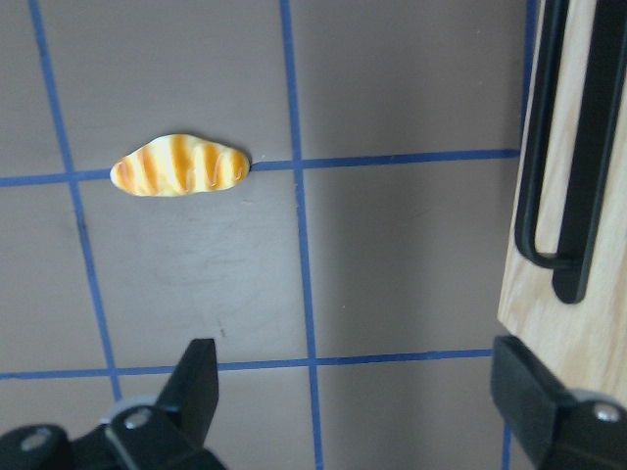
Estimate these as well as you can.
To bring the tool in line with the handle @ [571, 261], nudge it right.
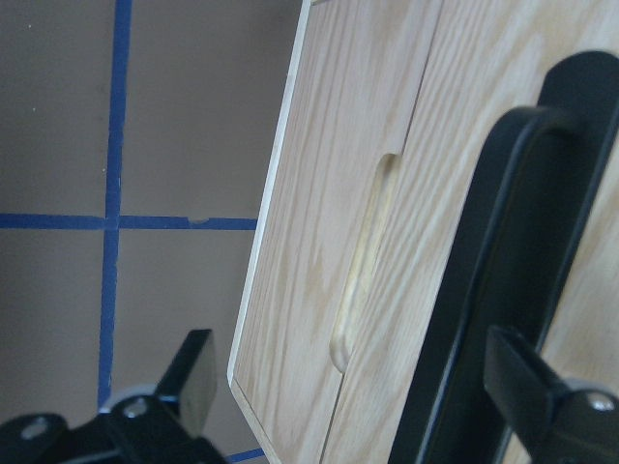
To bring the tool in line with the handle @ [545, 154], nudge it right.
